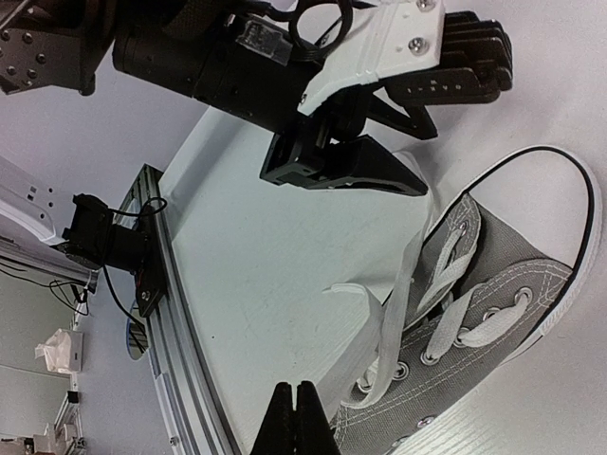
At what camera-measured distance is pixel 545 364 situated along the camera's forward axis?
0.130 m

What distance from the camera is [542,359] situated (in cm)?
13.2

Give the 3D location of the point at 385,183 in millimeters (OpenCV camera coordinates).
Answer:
(49, -25, 176)

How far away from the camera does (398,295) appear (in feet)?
0.516

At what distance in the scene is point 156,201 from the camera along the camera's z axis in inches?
20.19

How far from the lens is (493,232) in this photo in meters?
0.136

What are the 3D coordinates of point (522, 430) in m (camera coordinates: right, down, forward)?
(0.123, 0.110, 0.124)

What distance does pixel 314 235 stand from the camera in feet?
0.895

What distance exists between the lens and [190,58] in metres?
0.138

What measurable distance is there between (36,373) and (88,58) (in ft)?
6.129

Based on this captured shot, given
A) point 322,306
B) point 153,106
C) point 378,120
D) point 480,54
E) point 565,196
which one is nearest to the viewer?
point 480,54

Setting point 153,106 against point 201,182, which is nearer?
point 201,182

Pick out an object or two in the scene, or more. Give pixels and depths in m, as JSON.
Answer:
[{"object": "near-edge aluminium rail", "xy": [181, 312], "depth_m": 0.365}]

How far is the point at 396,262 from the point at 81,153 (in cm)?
56.5

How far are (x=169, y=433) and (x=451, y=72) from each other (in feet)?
1.313

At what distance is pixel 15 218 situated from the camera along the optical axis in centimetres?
28.3

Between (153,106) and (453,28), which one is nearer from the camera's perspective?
(453,28)

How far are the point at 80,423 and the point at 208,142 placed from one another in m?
0.682
